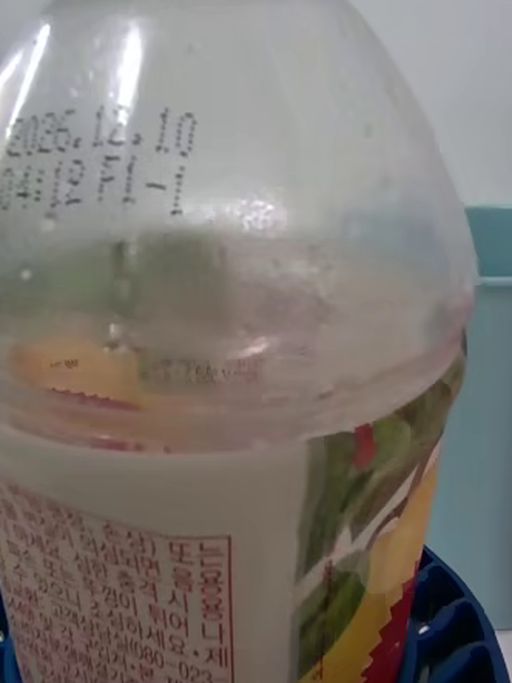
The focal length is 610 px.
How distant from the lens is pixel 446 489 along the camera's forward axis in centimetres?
32.8

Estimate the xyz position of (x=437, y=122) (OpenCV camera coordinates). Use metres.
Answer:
(0.128, -0.156, 0.440)

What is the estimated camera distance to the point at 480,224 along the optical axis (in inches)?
16.58

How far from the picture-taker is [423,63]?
43.4 centimetres

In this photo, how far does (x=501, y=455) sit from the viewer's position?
31.6cm

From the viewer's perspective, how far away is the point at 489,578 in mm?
351

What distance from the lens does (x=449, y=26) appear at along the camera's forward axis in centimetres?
41.0

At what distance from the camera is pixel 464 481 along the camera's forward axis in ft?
1.064

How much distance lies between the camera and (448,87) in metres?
0.424

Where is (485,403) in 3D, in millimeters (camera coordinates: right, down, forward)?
(111, 30, 304)

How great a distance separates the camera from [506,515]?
332mm

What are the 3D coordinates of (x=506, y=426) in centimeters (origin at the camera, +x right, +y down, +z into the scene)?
(12.3, 4.2, 30.9)
